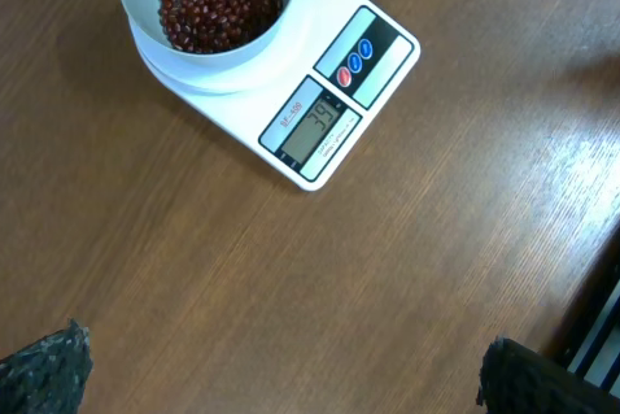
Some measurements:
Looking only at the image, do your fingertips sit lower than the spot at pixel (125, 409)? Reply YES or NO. NO
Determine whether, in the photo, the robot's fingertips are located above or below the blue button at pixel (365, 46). below
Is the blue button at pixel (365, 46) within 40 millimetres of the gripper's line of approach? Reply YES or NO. NO
